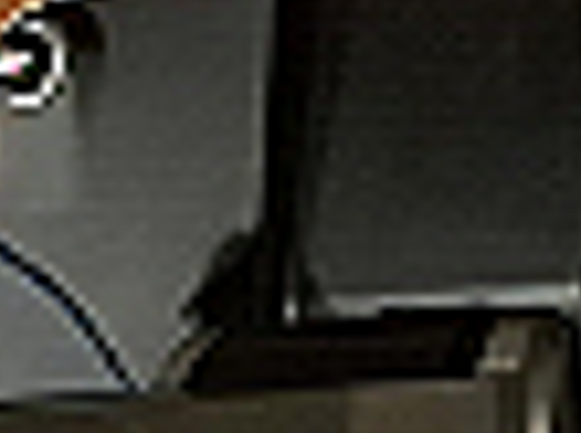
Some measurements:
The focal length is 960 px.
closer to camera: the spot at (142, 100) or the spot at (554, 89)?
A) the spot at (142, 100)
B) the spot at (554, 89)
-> B)
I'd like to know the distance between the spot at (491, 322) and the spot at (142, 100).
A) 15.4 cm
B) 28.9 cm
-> B)
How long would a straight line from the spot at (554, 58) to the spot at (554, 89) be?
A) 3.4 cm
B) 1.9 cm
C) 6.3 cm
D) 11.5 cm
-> B)
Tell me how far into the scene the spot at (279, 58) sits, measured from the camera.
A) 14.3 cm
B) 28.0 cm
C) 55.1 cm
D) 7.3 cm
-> C)
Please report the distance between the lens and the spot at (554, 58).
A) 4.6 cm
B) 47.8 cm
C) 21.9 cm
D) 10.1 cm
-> B)
